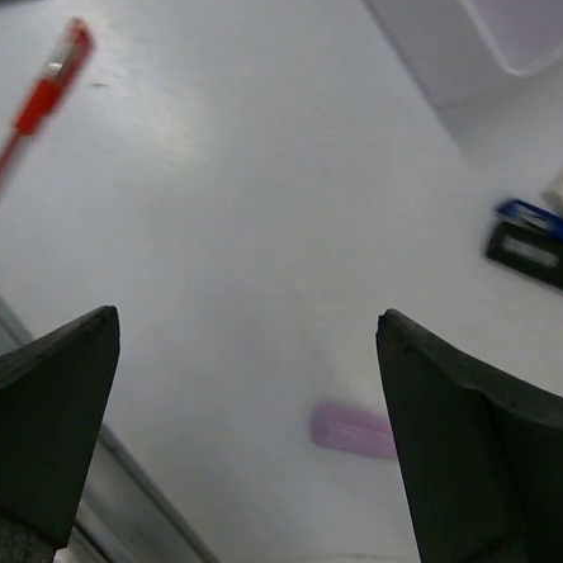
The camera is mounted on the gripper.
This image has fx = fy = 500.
<question>Robot, how far forward along the approach axis is the red pen near (x=70, y=56) from your fingertips? Give it in inches.</question>
<answer>around 6.5 in</answer>
<question>What side-to-side motion aligns the claw with the red pen near (x=70, y=56)? Give it in inches.</question>
<answer>3.9 in to the left</answer>
<question>Is the blue pen near (x=515, y=211) at a distance of less than 20 in from the tips of the gripper fingers? Answer yes or no.</question>
<answer>yes</answer>
